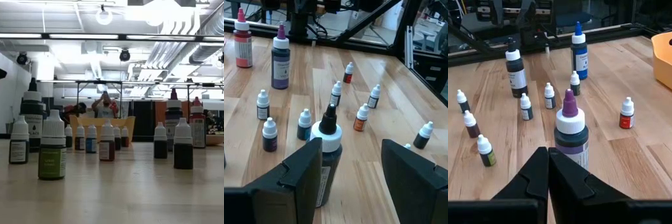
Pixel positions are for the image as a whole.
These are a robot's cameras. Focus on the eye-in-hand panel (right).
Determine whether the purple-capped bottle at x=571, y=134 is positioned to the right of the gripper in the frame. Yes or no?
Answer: yes
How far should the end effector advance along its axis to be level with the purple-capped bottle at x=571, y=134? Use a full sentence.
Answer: In the gripper's forward direction, the gap from the tips to the purple-capped bottle at x=571, y=134 measures 3.4 in.
